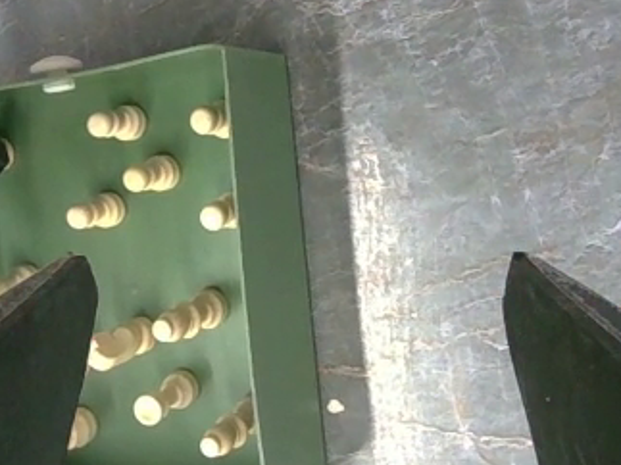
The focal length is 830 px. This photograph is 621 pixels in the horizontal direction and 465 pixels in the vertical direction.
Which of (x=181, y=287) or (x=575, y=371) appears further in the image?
(x=181, y=287)

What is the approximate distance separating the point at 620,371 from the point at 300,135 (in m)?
0.26

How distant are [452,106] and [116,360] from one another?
0.18 meters

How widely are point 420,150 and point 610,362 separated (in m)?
0.23

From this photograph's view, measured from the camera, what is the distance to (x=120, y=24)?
371 mm

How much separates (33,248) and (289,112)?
155 mm

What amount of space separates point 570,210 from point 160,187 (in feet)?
0.57

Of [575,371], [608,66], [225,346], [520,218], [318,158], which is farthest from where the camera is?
[225,346]

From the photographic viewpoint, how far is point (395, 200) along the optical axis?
33.5 centimetres

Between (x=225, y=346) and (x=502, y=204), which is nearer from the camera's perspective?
(x=502, y=204)

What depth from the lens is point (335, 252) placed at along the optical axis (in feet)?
1.14

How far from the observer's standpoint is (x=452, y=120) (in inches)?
12.62

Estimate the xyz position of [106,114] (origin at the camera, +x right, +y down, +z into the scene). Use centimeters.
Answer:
(-8.9, -5.2, 36.2)

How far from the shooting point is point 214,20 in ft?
1.16

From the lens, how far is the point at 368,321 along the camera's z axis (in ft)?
1.14

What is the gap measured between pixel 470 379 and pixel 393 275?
51 millimetres

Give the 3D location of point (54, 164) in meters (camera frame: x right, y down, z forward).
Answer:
(-0.122, -0.033, 0.394)

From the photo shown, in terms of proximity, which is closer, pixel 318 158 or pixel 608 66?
pixel 608 66

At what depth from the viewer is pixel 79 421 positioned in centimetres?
40.0

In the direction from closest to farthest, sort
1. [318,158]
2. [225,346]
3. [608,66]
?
[608,66] < [318,158] < [225,346]

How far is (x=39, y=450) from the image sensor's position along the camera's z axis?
0.12 metres

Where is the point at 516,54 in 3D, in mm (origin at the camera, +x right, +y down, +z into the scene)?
(77, -67, 308)

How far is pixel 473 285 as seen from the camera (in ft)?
1.08
